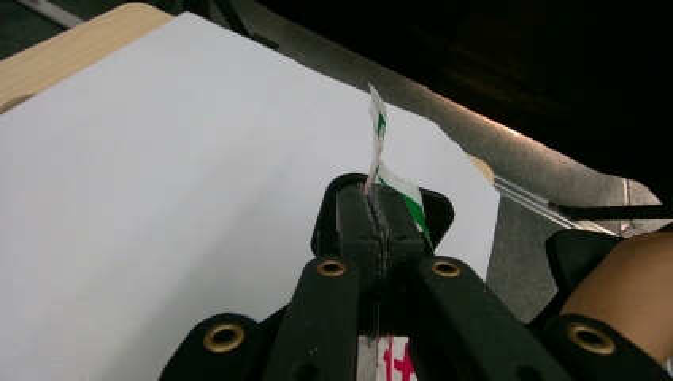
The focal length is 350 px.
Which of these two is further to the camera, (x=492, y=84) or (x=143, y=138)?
(x=492, y=84)

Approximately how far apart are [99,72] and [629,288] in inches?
22.99

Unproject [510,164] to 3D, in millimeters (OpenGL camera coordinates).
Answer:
(709, 107, -1401)

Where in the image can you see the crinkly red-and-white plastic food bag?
[380, 132]

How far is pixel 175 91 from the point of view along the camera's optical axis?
0.41 m

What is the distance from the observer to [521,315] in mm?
1040

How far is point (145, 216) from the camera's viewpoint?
12.37 inches

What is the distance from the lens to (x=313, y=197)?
363 mm

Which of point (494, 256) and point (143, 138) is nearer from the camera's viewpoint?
point (143, 138)

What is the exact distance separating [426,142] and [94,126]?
1.240 ft

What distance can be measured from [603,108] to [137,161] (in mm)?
1332

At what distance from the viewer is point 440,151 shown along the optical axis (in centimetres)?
43.5

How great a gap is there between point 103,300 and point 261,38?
1.49 meters

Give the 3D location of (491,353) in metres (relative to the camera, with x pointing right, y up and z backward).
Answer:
(0.023, -0.024, -0.050)

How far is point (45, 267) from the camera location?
0.27 m

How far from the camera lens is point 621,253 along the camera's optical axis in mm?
348

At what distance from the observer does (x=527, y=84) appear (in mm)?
1169

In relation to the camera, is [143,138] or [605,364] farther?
[143,138]
